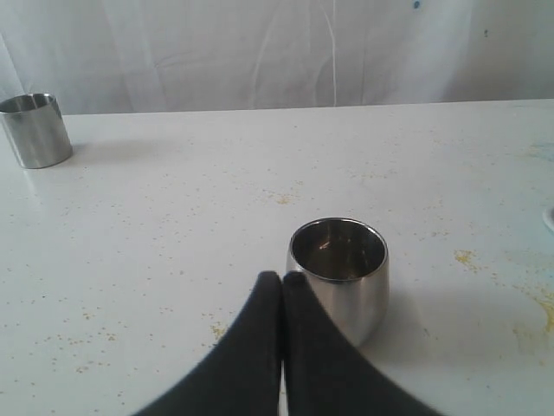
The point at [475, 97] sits 0.760 m from the camera.
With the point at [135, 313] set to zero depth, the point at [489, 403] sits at -0.074 m.
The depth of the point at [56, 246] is 0.420 m.
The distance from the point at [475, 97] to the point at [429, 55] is 0.115 m.
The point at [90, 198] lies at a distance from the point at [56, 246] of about 0.089 m.
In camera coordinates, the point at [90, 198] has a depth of 0.496 m.
